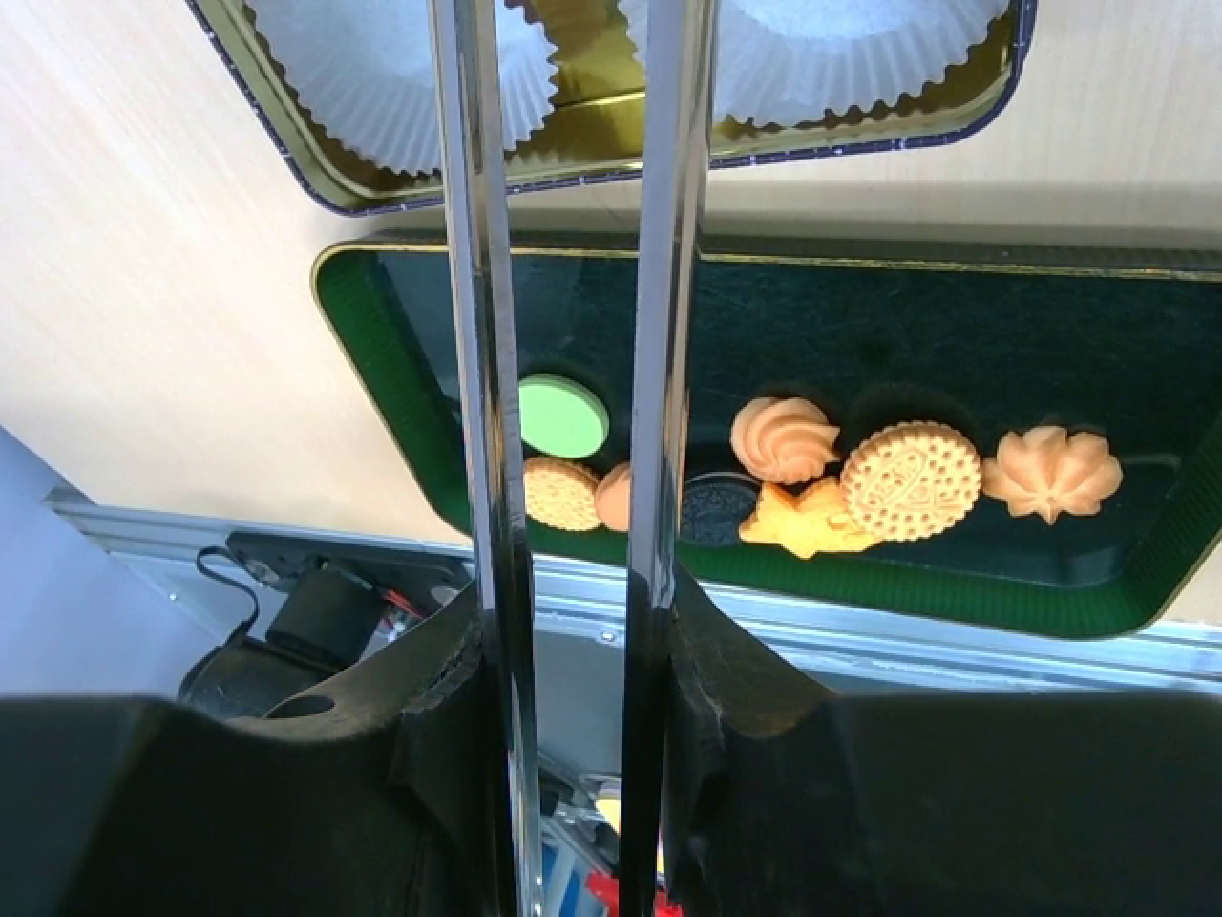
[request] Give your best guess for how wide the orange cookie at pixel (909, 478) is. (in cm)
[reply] 4.7 cm
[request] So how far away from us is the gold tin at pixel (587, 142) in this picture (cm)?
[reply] 18.9 cm
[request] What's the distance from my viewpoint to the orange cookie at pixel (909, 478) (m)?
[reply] 0.265 m
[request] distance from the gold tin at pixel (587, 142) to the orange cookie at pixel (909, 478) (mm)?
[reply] 159 mm
